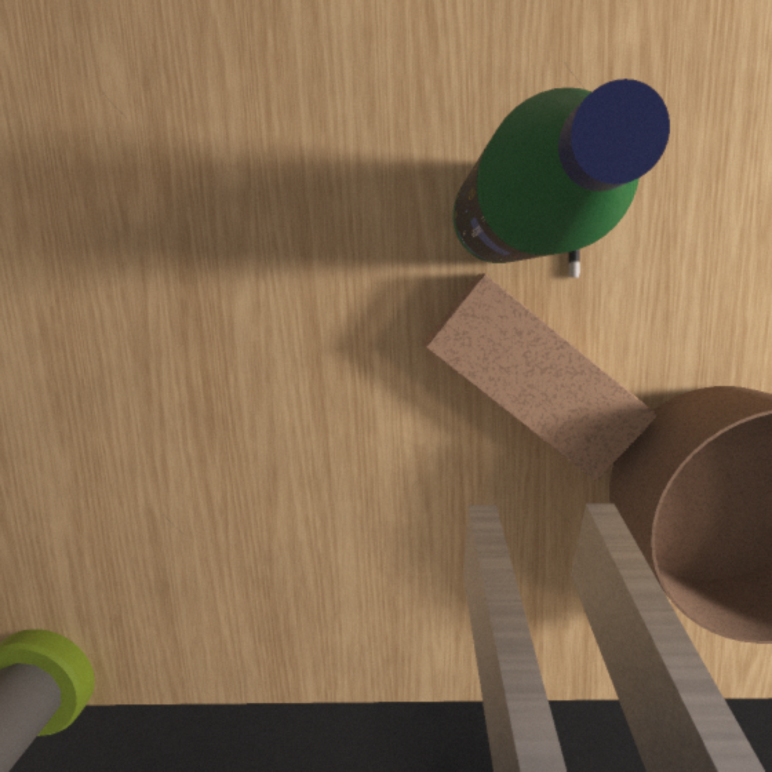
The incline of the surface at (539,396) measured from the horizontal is 0 deg.
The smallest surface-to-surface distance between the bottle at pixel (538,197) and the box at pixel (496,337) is 0.4 inches.
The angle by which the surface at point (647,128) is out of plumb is 90 deg.
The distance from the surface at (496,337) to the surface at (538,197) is 5.8 inches.
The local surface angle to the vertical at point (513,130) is 27 deg.
